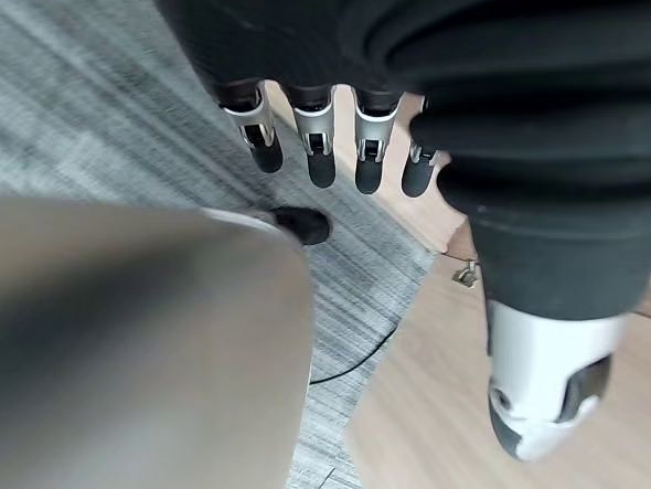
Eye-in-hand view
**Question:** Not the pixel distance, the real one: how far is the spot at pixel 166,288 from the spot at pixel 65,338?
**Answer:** Around 3.2 centimetres, point to point.

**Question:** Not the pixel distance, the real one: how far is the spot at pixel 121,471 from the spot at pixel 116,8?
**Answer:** Around 63.4 centimetres, point to point.

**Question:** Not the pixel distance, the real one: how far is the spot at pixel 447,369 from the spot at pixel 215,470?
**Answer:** Around 45.2 centimetres, point to point.

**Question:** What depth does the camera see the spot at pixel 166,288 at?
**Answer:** The depth is 11.7 centimetres.

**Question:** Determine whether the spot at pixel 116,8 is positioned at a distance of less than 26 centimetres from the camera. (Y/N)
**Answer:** N

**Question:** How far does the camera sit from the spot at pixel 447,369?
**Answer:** Its depth is about 49.5 centimetres.

